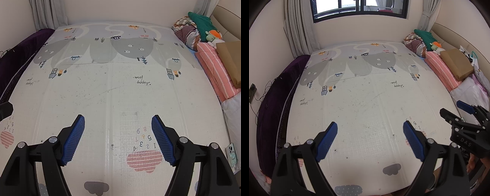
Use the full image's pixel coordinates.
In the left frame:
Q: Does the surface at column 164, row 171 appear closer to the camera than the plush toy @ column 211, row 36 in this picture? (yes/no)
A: Yes
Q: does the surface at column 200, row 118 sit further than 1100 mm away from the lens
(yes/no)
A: No
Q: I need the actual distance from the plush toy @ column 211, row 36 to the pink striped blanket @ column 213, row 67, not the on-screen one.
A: Looks like 39.9 cm.
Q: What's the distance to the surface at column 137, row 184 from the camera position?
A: The depth is 39.7 cm.
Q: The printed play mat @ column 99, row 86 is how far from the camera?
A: Roughly 66.2 cm from the viewpoint.
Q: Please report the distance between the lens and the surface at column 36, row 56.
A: That's 84.7 cm.
